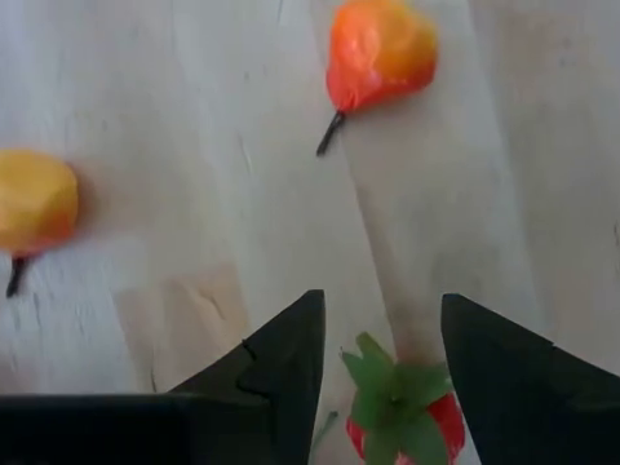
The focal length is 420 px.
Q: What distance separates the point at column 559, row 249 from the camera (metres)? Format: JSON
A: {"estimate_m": 0.120}
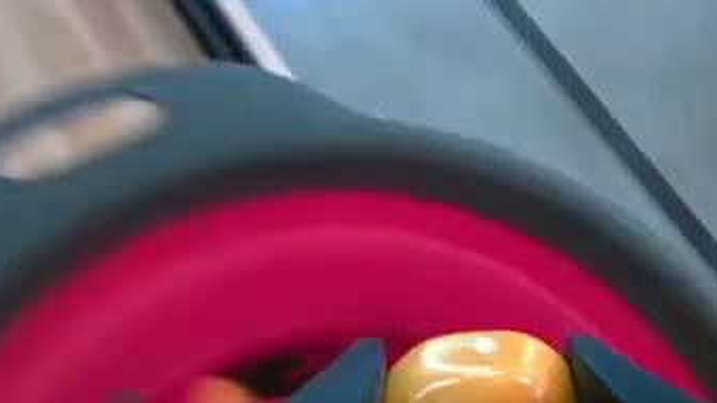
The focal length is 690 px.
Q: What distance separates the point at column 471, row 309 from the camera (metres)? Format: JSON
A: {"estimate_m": 0.177}
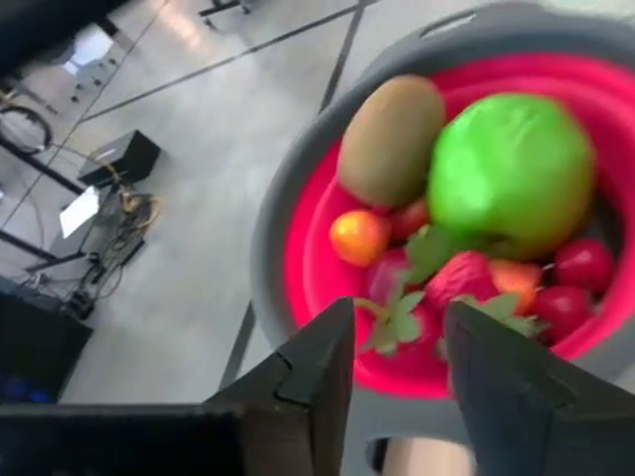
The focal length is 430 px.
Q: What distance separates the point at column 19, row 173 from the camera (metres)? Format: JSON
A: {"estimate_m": 3.843}
